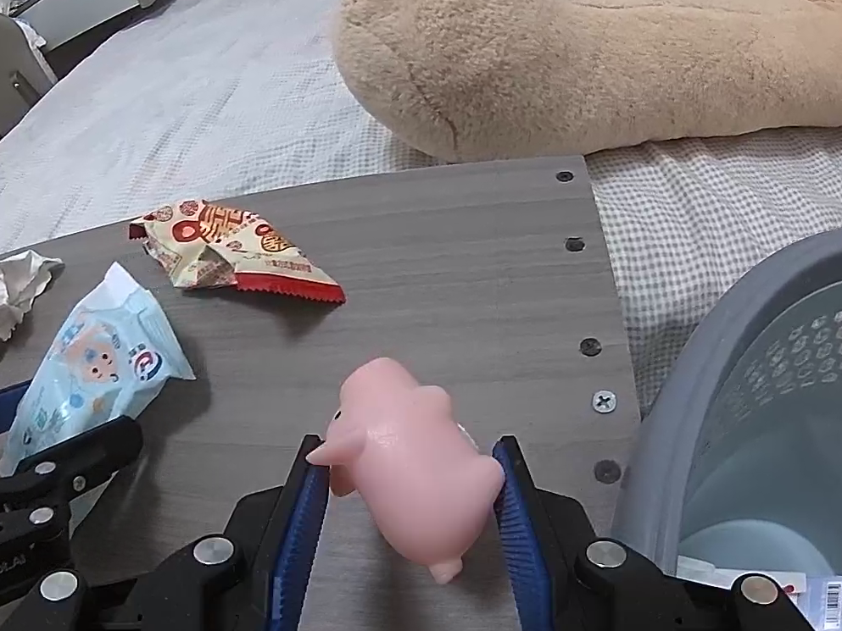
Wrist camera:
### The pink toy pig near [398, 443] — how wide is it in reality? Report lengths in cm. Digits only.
2.6

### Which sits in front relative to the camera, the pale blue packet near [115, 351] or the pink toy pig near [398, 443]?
pink toy pig

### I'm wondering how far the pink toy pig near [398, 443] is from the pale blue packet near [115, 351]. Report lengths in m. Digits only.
0.126

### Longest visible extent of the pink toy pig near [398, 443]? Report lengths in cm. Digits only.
4.2

